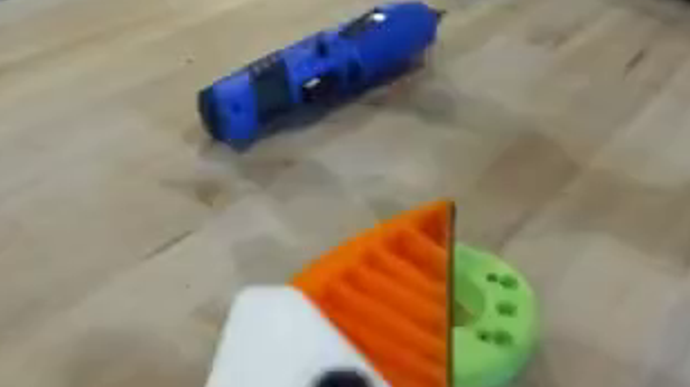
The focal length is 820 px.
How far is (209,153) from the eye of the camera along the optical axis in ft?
1.654

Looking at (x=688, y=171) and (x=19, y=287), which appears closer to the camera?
(x=19, y=287)

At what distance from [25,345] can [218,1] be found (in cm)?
37.8

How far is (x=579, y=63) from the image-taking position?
0.631 meters

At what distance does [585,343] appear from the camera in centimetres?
38.8

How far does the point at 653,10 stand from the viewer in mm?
730

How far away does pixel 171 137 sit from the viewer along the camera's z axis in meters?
0.518

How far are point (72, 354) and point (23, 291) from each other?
0.169ft

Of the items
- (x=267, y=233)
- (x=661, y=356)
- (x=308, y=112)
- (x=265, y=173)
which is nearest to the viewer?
(x=661, y=356)

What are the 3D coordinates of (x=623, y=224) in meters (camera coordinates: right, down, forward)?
(0.164, 0.019, 0.466)

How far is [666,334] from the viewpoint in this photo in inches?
15.50

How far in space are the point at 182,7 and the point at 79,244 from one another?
29.2 centimetres

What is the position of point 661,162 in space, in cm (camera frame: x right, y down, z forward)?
(21.0, -2.1, 52.2)

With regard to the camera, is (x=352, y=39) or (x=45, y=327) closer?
(x=45, y=327)

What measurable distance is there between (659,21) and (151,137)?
1.519 ft

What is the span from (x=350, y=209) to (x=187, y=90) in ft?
0.545

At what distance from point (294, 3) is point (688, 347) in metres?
0.437

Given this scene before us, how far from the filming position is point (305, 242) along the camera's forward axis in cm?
44.1

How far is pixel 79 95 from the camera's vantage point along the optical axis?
0.553 meters

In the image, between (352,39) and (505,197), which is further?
(352,39)

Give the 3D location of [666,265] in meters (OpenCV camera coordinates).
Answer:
(0.179, 0.040, 0.437)

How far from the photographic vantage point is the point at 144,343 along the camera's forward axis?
0.381m

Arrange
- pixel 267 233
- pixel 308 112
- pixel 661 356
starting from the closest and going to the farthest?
1. pixel 661 356
2. pixel 267 233
3. pixel 308 112
